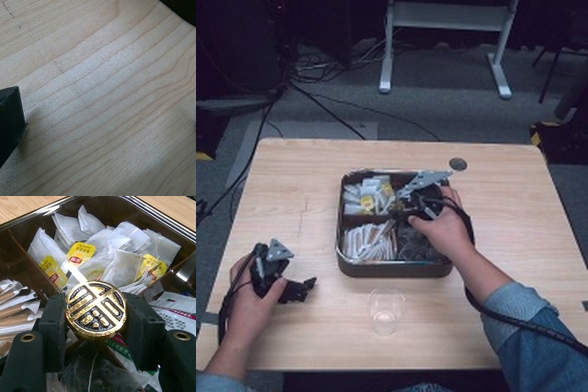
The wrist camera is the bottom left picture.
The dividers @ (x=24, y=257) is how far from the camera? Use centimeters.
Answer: 15.5 centimeters.
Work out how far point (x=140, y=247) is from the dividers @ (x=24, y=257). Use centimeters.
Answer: 11.1 centimeters.
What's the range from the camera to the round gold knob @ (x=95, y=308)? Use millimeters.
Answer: 93 millimeters.
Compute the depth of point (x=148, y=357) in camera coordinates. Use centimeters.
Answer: 7.6 centimeters.
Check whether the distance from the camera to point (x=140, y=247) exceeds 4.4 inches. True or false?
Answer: True.
